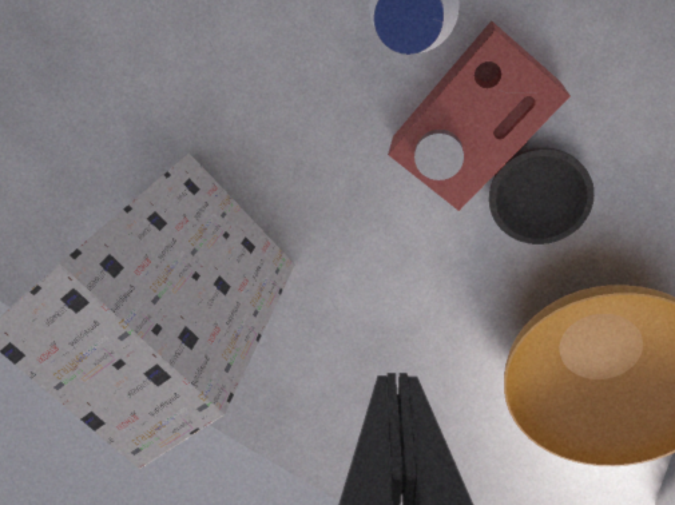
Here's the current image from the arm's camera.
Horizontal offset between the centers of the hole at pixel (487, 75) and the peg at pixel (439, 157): 0.056 m
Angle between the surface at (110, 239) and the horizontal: 90 degrees
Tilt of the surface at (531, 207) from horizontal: 0 degrees
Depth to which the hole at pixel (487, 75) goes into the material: 0.020 m
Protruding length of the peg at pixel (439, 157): 0.009 m
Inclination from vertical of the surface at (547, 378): 61 degrees
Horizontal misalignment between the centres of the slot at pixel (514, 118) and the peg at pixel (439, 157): 0.050 m
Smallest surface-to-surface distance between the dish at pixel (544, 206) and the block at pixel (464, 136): 0.007 m
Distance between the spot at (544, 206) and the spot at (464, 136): 0.093 m
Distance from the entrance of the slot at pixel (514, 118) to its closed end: 0.007 m
